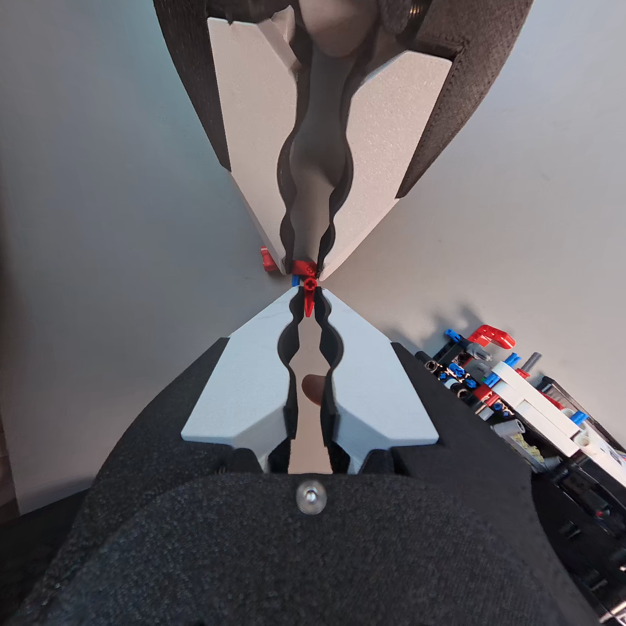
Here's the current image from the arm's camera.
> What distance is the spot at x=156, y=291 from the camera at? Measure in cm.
16.3cm.
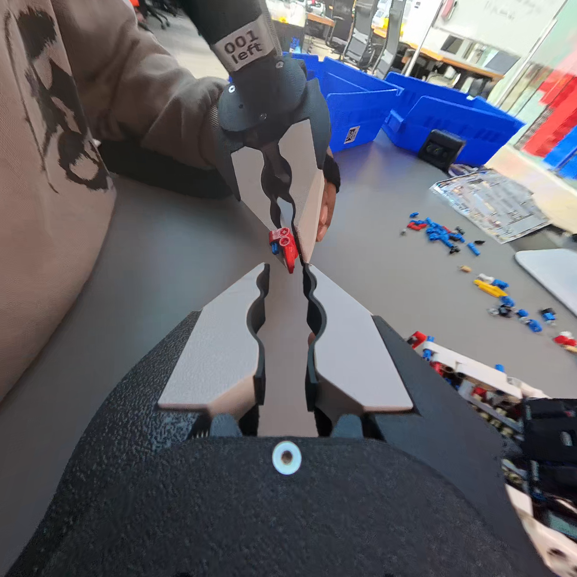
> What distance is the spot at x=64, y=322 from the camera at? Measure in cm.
18.1cm.
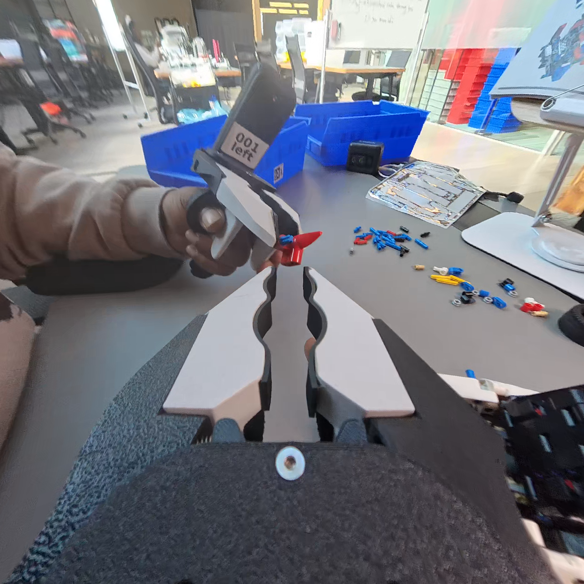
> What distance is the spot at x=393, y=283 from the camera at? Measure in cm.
30.8cm.
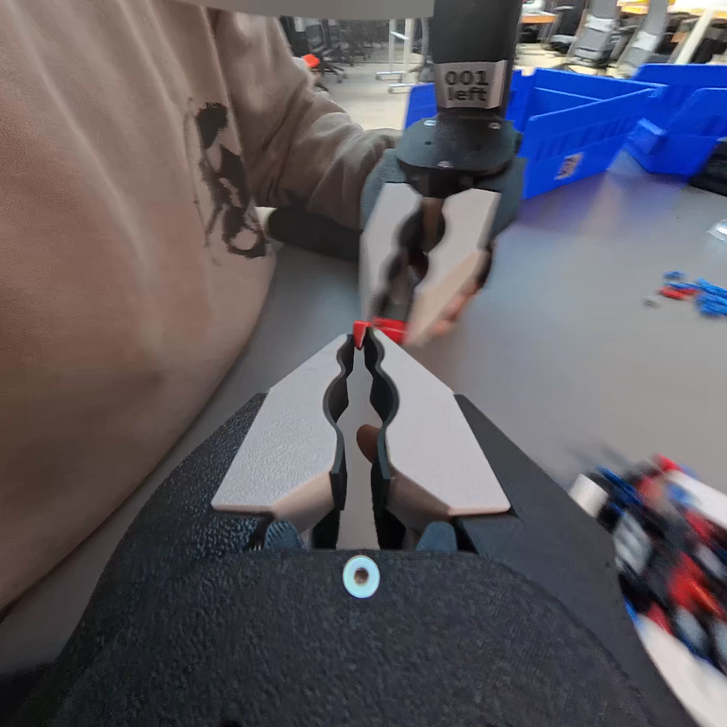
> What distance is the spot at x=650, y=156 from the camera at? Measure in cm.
47.3cm.
